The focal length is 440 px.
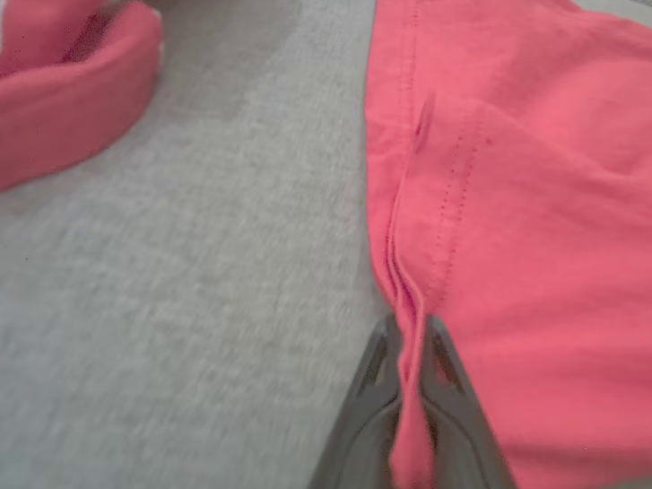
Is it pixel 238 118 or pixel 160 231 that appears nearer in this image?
pixel 160 231

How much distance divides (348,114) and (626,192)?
9.3cm

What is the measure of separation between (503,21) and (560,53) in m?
0.028

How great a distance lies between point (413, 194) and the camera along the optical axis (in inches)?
4.98

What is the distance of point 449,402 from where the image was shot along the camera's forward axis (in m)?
0.073

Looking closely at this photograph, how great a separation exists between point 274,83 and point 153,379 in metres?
0.102

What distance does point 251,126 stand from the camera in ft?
0.467

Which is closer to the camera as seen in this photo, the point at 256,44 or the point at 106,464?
the point at 106,464

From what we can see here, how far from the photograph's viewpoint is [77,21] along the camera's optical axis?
0.131 metres

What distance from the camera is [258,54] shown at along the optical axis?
0.165 meters

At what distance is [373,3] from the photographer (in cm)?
19.9

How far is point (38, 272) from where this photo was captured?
11.1 centimetres

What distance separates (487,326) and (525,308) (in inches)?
0.50

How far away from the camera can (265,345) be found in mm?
103

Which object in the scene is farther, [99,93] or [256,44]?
[256,44]

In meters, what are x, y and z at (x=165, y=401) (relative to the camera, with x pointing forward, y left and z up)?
(0.096, 0.033, -0.033)

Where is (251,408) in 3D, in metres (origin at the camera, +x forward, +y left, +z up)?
(0.095, 0.016, -0.035)

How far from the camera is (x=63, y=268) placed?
0.365ft

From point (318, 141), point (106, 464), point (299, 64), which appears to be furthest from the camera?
point (299, 64)

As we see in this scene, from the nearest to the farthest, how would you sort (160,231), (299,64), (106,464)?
(106,464), (160,231), (299,64)

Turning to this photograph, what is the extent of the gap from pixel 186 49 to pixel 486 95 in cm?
10.3

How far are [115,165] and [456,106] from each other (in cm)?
10.0

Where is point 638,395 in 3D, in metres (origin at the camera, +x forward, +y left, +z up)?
(0.093, -0.077, -0.037)
